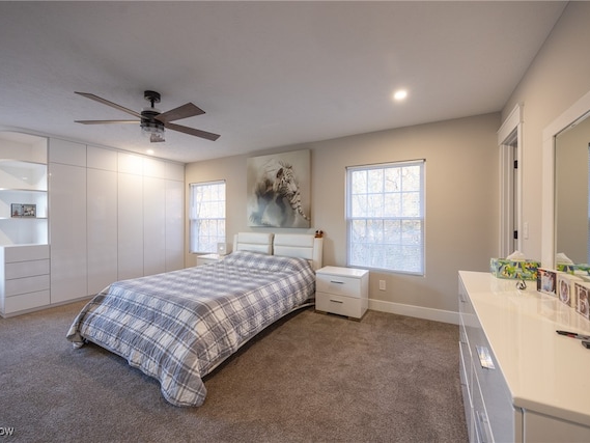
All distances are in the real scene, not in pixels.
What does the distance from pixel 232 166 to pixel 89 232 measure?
2.57m

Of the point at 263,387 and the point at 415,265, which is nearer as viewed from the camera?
the point at 263,387

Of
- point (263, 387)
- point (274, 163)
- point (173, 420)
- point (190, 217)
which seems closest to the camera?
point (173, 420)

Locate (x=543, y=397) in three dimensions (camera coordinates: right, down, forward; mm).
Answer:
(632, 449, 655)

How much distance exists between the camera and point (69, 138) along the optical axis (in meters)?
3.65

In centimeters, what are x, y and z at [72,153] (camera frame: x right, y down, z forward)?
(-339, -104, 370)

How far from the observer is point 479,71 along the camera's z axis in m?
2.12

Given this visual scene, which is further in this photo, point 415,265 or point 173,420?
point 415,265

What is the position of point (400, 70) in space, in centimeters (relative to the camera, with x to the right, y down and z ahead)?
(87, -125, 209)

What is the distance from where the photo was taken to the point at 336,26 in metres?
1.61

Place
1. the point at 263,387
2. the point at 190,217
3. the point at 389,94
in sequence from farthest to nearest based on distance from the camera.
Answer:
the point at 190,217 → the point at 389,94 → the point at 263,387

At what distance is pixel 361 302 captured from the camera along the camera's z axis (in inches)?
126

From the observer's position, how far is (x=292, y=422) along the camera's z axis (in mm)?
1616

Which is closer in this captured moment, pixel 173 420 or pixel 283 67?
pixel 173 420

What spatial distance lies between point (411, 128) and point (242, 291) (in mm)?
2936

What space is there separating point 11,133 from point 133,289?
118 inches

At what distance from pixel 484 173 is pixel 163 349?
12.2ft

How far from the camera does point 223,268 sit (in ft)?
12.1

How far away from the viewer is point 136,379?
202 cm

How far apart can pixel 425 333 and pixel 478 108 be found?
101 inches

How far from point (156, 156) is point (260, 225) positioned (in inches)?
96.8

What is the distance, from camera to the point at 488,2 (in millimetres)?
1461

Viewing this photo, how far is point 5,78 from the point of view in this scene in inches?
82.2
